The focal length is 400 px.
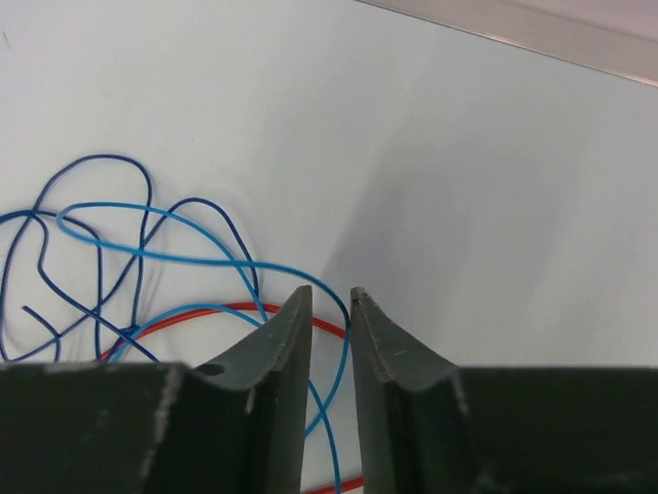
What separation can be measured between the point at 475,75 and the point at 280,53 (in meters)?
0.094

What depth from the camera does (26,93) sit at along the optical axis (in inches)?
8.36

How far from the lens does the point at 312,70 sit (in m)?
0.193

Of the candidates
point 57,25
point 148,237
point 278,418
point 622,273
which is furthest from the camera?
point 57,25

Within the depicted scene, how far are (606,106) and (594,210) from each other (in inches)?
1.87

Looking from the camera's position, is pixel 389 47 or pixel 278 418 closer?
pixel 278 418

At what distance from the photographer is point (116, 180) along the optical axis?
0.195 metres

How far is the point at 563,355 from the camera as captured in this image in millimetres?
156

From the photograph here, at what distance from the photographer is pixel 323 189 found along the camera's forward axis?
0.181 m

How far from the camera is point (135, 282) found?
0.184 metres

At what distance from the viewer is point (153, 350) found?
0.581 feet

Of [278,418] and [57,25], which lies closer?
[278,418]

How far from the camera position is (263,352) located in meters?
0.086

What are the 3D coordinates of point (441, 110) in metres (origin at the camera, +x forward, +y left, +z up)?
(0.181, -0.049, 0.063)

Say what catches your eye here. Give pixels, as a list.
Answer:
- light blue cable (157, 256)

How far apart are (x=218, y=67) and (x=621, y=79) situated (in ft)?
0.611

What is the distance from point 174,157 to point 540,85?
0.172 m

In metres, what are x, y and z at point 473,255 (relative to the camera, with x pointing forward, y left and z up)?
(0.167, -0.058, -0.003)
